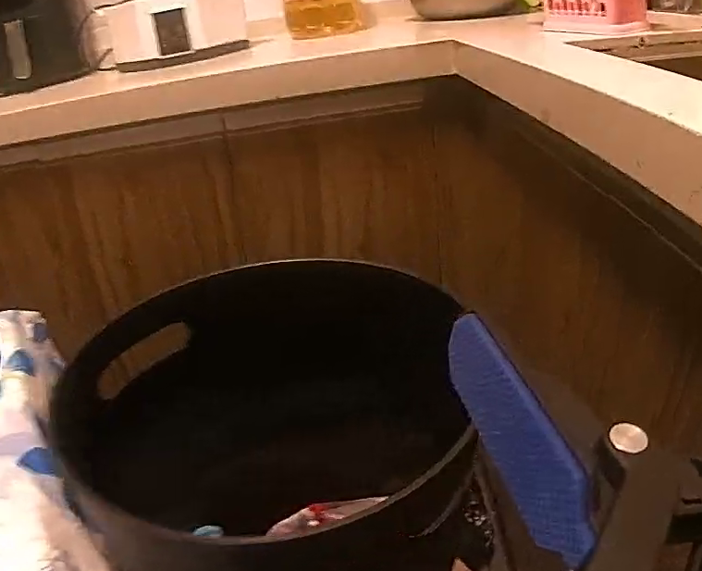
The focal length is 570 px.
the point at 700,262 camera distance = 310 millimetres
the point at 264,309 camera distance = 387 millimetres
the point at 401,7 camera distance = 1205 millimetres
